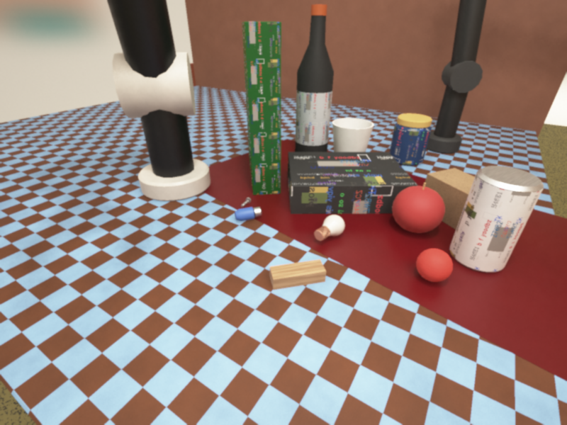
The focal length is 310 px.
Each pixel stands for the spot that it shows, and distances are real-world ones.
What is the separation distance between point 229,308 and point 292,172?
0.267m

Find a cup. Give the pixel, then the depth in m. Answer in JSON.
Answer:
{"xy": [351, 135], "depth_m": 0.625}

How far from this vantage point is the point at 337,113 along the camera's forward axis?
110.1 centimetres

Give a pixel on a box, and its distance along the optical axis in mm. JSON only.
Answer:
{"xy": [344, 182], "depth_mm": 498}

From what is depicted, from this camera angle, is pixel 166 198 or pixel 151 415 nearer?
pixel 151 415

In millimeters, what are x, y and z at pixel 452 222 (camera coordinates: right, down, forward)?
(262, 15, 479)

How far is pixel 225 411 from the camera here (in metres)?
0.251

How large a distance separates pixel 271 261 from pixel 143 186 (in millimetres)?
289

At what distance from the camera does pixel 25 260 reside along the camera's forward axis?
0.410m

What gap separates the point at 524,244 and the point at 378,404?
34.8 centimetres

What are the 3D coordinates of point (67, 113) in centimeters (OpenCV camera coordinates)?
(-74.7, -34.2, 107.3)

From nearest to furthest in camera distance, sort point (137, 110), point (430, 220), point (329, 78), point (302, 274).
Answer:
point (302, 274), point (430, 220), point (137, 110), point (329, 78)

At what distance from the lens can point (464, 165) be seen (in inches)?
27.57

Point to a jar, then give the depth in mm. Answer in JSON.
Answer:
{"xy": [410, 139], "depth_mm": 659}

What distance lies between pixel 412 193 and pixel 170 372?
14.64 inches

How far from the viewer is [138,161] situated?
70.4cm

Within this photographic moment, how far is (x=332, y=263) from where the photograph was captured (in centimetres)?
40.9

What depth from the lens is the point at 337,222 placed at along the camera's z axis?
443 millimetres

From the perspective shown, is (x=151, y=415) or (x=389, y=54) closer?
(x=151, y=415)

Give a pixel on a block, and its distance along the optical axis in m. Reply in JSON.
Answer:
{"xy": [297, 274], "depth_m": 0.365}

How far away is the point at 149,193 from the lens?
21.45 inches
